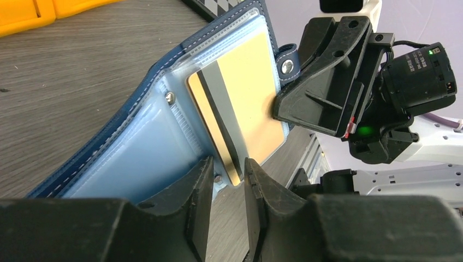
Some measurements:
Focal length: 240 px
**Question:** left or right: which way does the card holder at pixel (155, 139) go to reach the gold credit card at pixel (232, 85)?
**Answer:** right

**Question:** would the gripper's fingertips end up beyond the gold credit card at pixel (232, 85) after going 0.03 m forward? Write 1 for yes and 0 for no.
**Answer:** 1

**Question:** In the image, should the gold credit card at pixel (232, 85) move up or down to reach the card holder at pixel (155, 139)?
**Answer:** down

